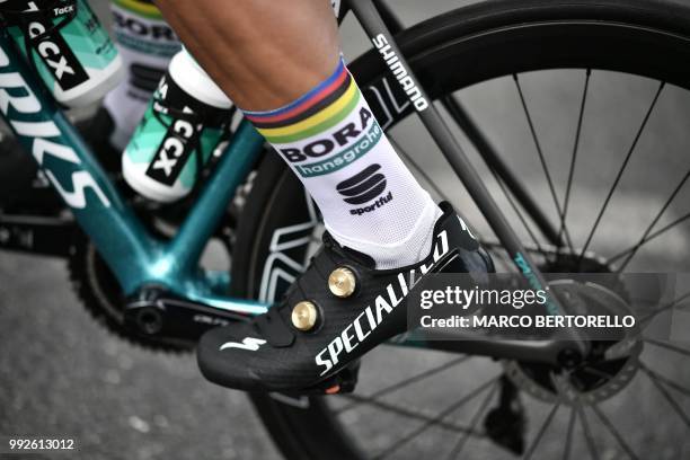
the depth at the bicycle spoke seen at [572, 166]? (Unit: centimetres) Its depth is about 132.3 cm.
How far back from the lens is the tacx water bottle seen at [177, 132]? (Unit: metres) I'd estimate 1.288 m.
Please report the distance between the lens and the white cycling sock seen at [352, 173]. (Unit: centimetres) That's 109.9 cm.
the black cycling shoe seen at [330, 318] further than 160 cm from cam No
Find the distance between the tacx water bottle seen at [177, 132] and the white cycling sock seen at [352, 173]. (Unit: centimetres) My estimate is 25.9 cm.
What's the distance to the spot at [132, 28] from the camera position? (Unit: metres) 1.457 m from the camera.
